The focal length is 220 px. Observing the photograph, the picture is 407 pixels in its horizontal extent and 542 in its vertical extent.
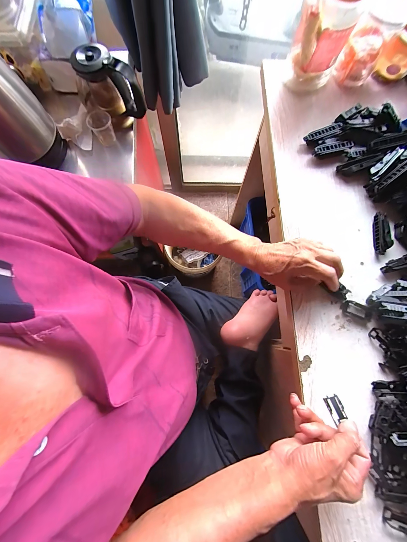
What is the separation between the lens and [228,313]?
1.924 ft

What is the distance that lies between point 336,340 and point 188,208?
33.3 centimetres

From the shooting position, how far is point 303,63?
43.9 centimetres

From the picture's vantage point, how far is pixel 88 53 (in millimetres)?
456

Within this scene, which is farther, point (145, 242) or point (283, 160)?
point (145, 242)

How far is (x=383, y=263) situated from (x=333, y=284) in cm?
14.3

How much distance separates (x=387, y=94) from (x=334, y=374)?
63.7 cm

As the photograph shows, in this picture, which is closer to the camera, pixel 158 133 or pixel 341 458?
pixel 341 458

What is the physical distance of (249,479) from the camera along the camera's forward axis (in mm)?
270

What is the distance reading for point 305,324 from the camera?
376 millimetres

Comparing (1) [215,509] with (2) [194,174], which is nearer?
(1) [215,509]

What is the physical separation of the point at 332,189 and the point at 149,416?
49.9 cm

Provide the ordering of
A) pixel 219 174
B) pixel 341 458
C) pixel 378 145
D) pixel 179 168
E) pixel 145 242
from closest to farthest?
pixel 341 458 → pixel 378 145 → pixel 145 242 → pixel 179 168 → pixel 219 174

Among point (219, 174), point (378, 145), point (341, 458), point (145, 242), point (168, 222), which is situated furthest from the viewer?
point (219, 174)

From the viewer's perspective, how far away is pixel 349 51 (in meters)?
0.463

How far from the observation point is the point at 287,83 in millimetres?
481

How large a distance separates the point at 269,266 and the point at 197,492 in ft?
1.060

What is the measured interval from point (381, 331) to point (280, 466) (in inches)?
10.56

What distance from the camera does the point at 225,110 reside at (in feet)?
4.070

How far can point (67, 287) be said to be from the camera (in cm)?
21.0

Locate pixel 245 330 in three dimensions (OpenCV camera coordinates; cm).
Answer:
(10.4, 14.5, 53.9)

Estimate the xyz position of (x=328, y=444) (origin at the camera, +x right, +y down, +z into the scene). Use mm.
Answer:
(150, 209, 266)

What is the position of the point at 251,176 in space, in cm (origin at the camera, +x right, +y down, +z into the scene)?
(18.2, -36.0, 83.9)
